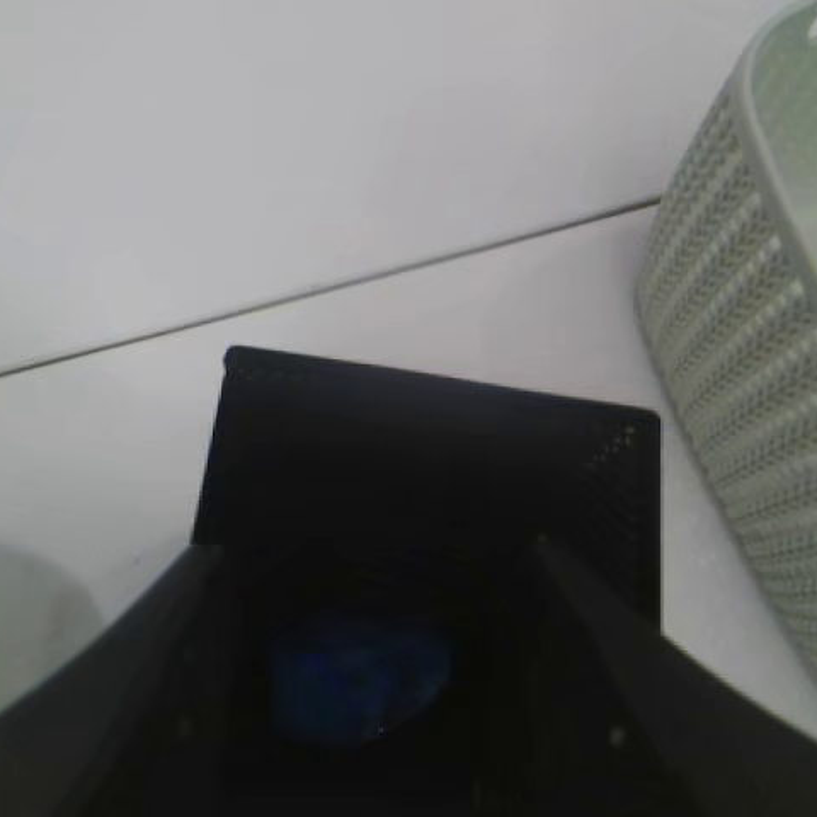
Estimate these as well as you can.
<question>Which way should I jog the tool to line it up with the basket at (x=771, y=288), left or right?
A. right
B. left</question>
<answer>A. right</answer>
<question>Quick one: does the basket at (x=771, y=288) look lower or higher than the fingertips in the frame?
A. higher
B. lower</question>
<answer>A. higher</answer>
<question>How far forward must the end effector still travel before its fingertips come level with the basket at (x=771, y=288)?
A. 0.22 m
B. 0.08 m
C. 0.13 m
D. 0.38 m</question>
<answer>B. 0.08 m</answer>
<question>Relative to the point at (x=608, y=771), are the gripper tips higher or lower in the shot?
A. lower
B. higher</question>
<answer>B. higher</answer>
